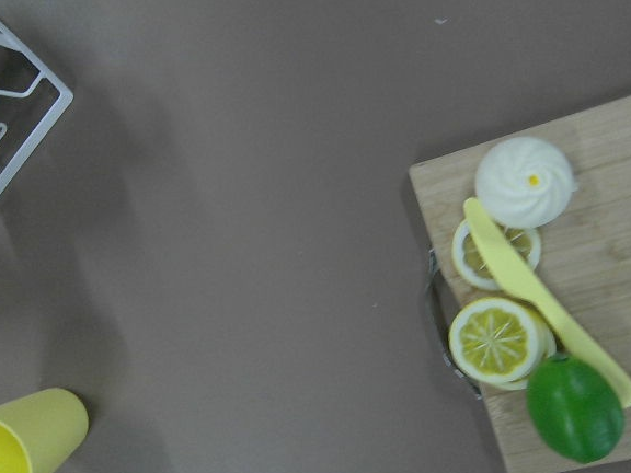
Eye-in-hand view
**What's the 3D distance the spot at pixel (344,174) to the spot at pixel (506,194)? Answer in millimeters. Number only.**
121

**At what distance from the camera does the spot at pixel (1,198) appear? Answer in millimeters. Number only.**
446

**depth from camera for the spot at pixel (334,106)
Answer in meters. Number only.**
0.381

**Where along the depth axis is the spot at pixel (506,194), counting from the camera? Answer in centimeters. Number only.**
31.5

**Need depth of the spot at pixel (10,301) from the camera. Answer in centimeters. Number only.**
45.3

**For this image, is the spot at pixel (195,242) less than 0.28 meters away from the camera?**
No

